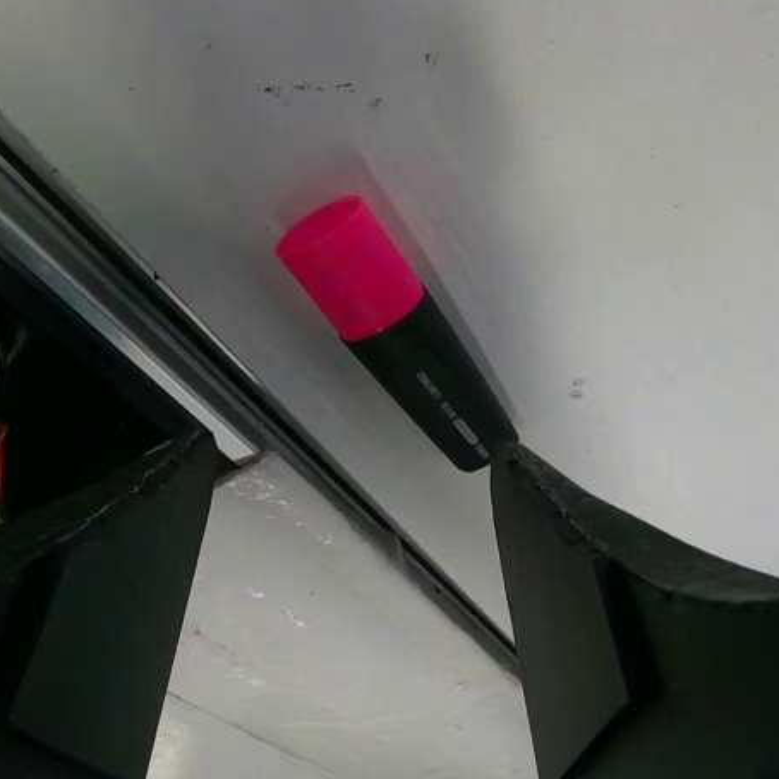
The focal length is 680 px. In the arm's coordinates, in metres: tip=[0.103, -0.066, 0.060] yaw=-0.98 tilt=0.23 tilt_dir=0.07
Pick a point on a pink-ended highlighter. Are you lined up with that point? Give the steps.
Pink-ended highlighter: at (338, 254)
Where the gripper would land: (336, 337)
Offset right in the picture ≈ 0.001 m
Offset up in the picture ≈ 0.026 m
Picture right, in the arm's axes = (cos(yaw), sin(yaw)) = (cos(-0.98), sin(-0.98)) = (0.557, -0.830)
Picture up, in the arm's axes = (-sin(yaw), cos(yaw)) = (0.830, 0.557)
Move = offset right × picture right + offset up × picture up = 0.001 × (0.557, -0.830) + 0.026 × (0.830, 0.557) = (0.022, 0.014) m
Target = tip + move = (0.103, -0.066) + (0.022, 0.014) = (0.125, -0.052) m
Distance to move = √(0.022² + 0.014²) = 0.026 m
Lined up (within 0.02 m)? 0.026 ≥ 0.02, so no
